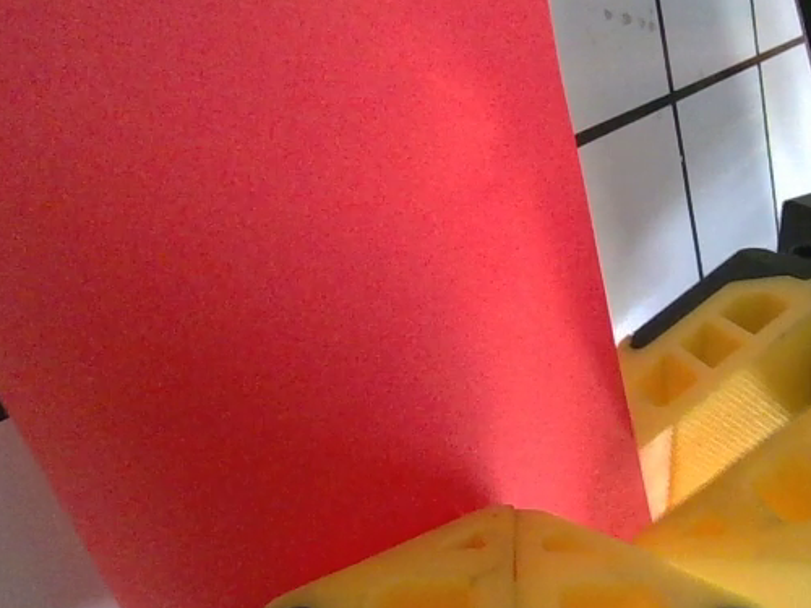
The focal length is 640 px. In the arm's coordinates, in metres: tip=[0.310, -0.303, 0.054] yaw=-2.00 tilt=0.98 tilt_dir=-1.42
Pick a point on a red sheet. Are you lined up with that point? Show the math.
Red sheet: pixel (296, 313)
Spot straight below the gripper: (387, 507)
Offset right in the image ≈ -0.017 m
Offset up in the image ≈ 0.033 m
Image right, in the arm's axes = (cos(yaw), sin(yaw)) = (cos(-2.00), sin(-2.00)) = (-0.416, -0.909)
Image up, in the arm's axes = (-sin(yaw), cos(yaw)) = (0.909, -0.416)
Move = offset right · image right + offset up · image up = -0.017 · (-0.416, -0.909) + 0.033 · (0.909, -0.416) = (0.037, 0.002) m
Goal = tip + move = (0.310, -0.303) + (0.037, 0.002) = (0.347, -0.301) m
Distance to move = √(0.037² + 0.002²) = 0.037 m
Lined up (within 0.02 m)? 0.037 ≥ 0.02, so no
